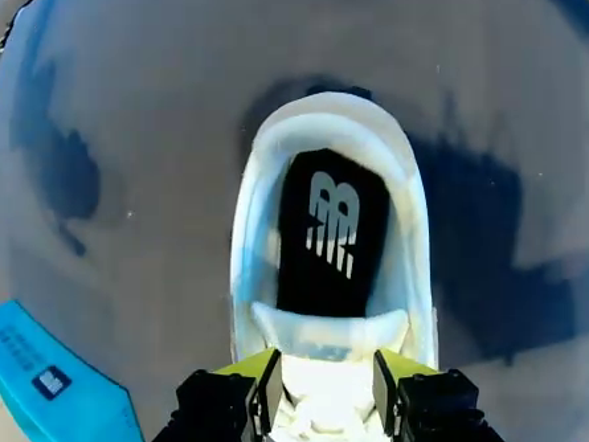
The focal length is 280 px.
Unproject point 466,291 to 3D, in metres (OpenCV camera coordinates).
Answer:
(0.134, 0.054, 0.184)

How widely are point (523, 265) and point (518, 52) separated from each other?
0.609ft

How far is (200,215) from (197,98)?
9.4 cm

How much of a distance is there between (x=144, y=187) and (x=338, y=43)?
19.5 cm

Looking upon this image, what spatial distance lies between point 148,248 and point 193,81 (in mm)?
148

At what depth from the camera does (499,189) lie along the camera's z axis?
0.169 meters

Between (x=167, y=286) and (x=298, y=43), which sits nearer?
(x=298, y=43)

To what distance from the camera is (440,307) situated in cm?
19.0

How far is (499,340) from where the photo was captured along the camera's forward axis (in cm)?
18.2

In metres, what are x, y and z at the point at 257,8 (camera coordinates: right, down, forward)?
(-0.037, -0.177, 0.183)

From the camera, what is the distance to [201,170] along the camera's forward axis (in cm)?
20.9

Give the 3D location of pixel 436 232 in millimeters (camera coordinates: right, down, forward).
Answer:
(101, 7, 183)

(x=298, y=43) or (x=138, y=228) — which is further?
(x=138, y=228)

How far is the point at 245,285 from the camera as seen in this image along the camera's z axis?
0.406ft

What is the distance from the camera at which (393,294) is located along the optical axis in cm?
12.4

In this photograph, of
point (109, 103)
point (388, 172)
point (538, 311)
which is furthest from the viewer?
point (109, 103)

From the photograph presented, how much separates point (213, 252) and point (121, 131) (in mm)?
150

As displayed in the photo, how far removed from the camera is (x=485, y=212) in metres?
0.174

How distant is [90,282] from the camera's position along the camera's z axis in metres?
0.255

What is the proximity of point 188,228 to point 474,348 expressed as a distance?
26.5cm

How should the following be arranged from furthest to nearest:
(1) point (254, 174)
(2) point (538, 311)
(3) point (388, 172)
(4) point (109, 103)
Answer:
(4) point (109, 103) > (2) point (538, 311) > (1) point (254, 174) > (3) point (388, 172)

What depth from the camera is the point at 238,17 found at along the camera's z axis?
187 mm
